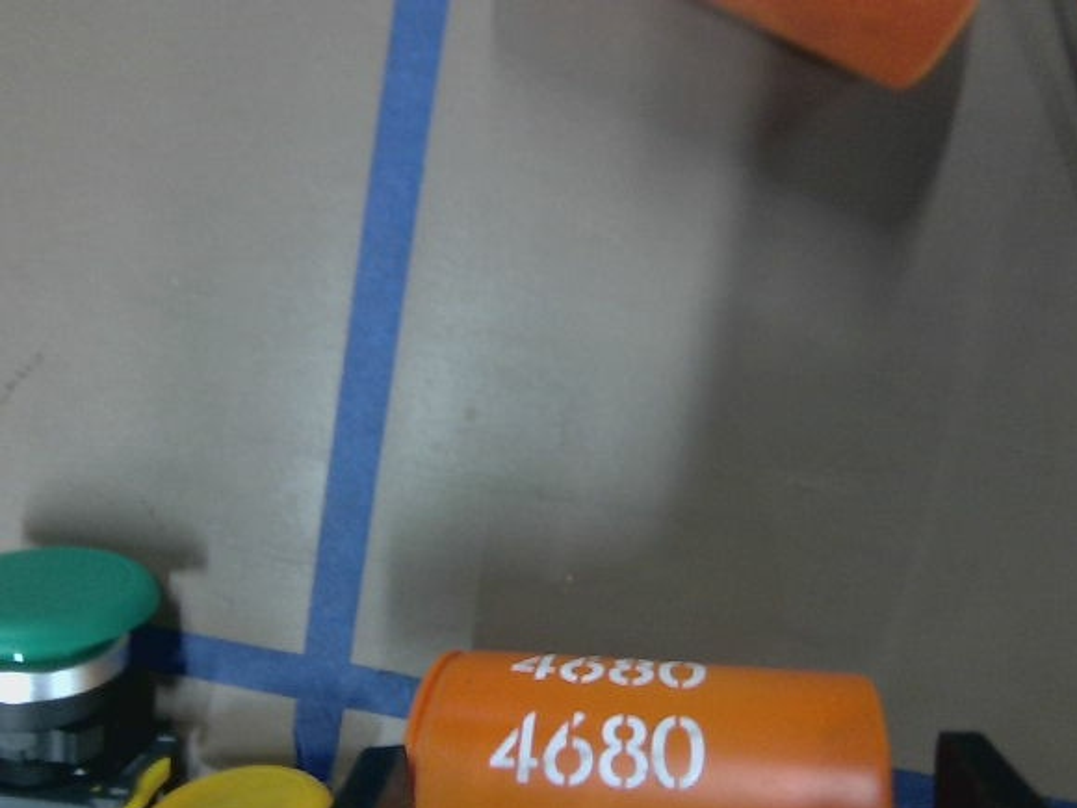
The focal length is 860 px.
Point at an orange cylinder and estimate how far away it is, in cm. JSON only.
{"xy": [570, 771], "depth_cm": 13.8}
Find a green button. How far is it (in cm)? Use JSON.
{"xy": [67, 599], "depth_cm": 15.6}
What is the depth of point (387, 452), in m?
0.177
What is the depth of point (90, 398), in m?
0.175
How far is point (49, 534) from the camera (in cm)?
17.9
